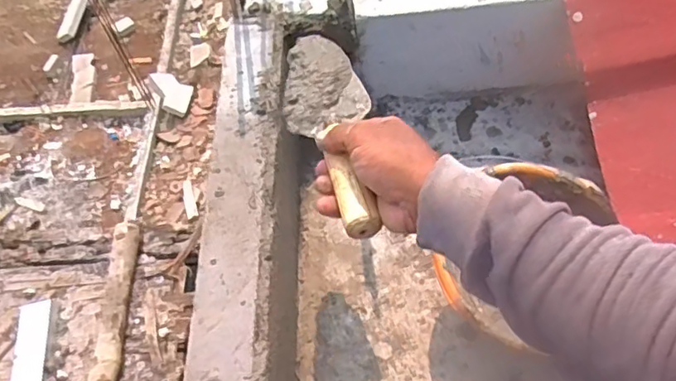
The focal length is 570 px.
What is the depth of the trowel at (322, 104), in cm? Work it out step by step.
Edge pixels: (331, 40), (347, 235)
True size ≈ 19.9 cm
Size in pixels = √((347 − 331)² + (235 − 40)²) = 196 px
Distance from the camera = focal length × true size / size in pixels = 570 × 19.9 / 196 = 57.9 cm
